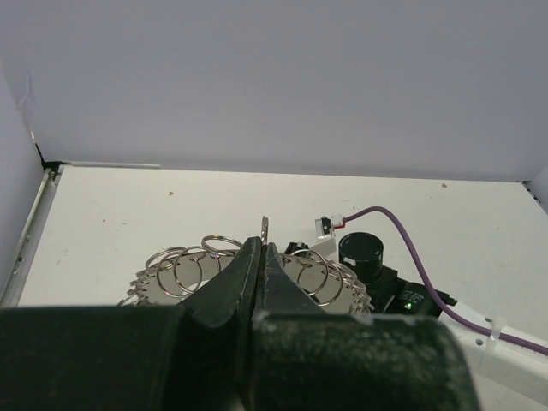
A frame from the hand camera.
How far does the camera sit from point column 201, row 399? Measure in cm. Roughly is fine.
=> 5 cm.
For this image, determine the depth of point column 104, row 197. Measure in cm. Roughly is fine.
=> 62 cm.
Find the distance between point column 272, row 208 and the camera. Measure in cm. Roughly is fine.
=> 67 cm.
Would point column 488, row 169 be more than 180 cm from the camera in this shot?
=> No.
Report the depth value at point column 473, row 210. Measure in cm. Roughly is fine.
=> 79 cm.
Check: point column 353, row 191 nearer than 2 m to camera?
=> Yes.
